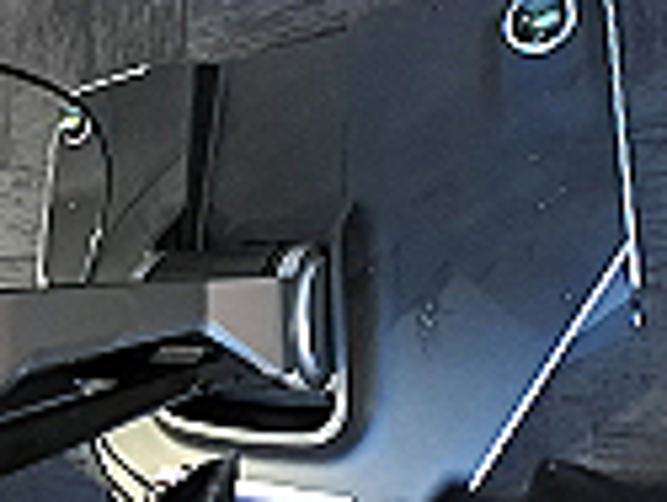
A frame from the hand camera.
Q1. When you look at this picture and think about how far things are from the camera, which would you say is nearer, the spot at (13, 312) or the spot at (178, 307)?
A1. the spot at (13, 312)

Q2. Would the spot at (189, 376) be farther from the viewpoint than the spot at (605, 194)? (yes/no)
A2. no

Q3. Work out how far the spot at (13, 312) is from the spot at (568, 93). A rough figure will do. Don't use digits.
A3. forty-two centimetres

